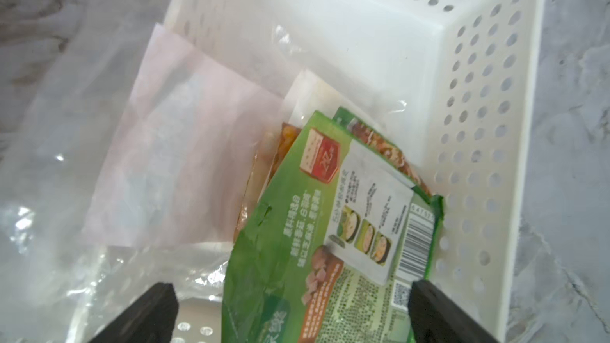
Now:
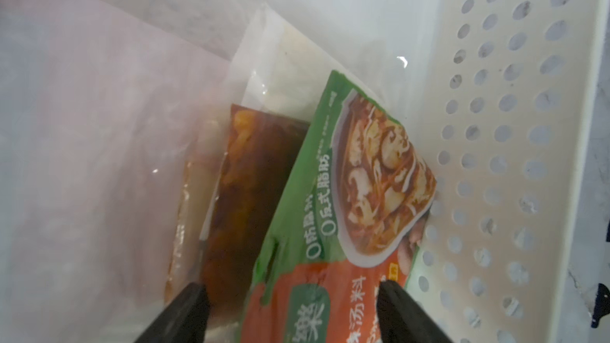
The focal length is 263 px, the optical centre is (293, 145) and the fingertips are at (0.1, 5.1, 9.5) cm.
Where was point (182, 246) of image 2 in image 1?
[247, 205]
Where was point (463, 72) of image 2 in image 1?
[452, 113]
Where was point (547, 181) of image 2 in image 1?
[501, 188]
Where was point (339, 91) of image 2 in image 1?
[343, 118]
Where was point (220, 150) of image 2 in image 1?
[273, 149]
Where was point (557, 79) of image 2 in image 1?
[507, 116]
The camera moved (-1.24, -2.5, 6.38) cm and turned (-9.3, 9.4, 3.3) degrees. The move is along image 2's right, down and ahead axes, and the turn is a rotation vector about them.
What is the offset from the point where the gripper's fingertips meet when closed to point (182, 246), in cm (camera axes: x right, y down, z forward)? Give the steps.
Match in image 1: (247, 205)
Lens distortion: small
With the camera's turn undone = (247, 205) rotated by (9.3, -9.4, -3.3) degrees = (205, 167)
Disparity in y = 167 - 246 = -79 px
Pixels from centre = 167 - 145 = 22 px
Depth = (focal length · move down - pixels from centre · move ahead) / disparity = (263 · (-2.5) - 22 · 6.38) / (-79) = (-657.5 - 140.36) / (-79) = -797.86 / (-79) = 10.1 cm
Right of the camera ≈ -4.3 cm
Down from the camera ≈ 3.6 cm
Offset = (right, down, depth) - fingertips = (-4.3, 3.6, 10.1) - (0.1, 5.1, 9.5) = (-4.4, -1.5, 0.6) cm
Between the fingers? maybe
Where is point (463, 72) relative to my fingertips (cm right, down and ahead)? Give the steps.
Match in image 1: (452, 113)
Lens distortion: small
With the camera's turn undone = (452, 113) rotated by (9.3, -9.4, -3.3) degrees = (399, 65)
Disparity in x = 399 - 463 = -64 px
Pixels from centre = 399 - 293 = 106 px
Depth = (focal length · move right - pixels from centre · move ahead) / disparity = (263 · (-1.24) - 106 · 6.38) / (-64) = (-326.12 - 676.28) / (-64) = -1002.4 / (-64) = 15.7 cm
Right of the camera ≈ 10.2 cm
Down from the camera ≈ -4.0 cm
Offset = (right, down, depth) - fingertips = (10.2, -4.0, 15.7) - (0.1, 5.1, 9.5) = (10.1, -9.1, 6.2) cm
Between the fingers? no
